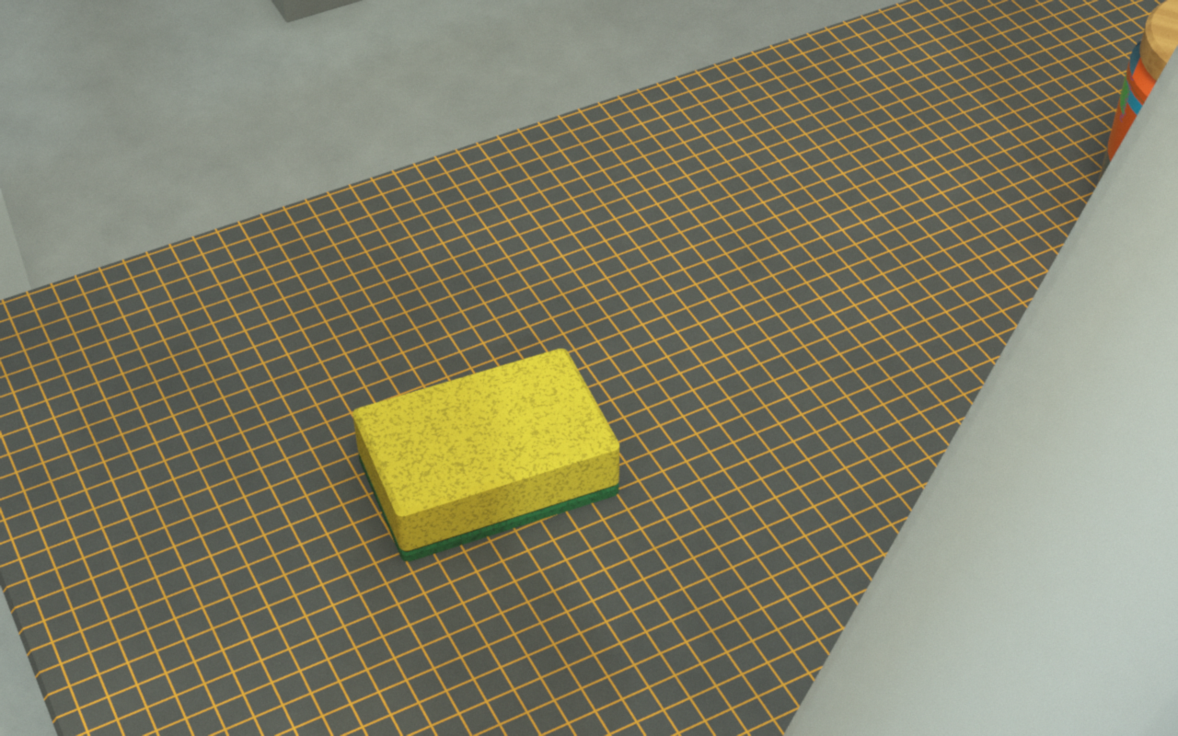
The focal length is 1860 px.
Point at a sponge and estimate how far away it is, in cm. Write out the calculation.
Location: (486, 454)
Endpoints: (371, 488), (602, 414)
Apparent size = √((602 − 371)² + (488 − 414)²) = 243 px
True size ≈ 9.6 cm
Distance = focal length × true size ÷ apparent size = 1860 × 9.6 ÷ 243 = 73.5 cm
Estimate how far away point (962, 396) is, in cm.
78.8
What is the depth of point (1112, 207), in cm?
21.6
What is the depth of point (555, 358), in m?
0.761
